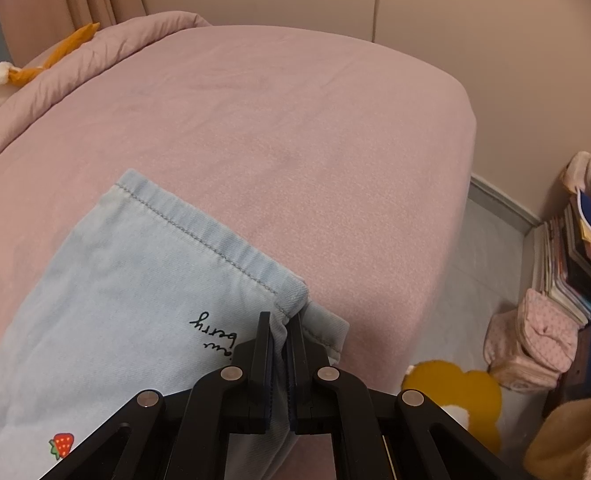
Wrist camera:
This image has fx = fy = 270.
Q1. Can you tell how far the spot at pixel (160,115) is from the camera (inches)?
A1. about 8.5 inches

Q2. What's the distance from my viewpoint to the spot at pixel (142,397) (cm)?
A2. about 5.9 centimetres

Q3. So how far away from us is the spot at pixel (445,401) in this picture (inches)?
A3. about 17.9 inches

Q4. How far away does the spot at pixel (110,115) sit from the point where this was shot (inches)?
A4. about 9.2 inches

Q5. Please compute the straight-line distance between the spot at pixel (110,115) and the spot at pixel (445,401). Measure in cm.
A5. about 76.8 centimetres

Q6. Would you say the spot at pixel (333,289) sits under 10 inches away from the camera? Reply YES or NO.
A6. YES

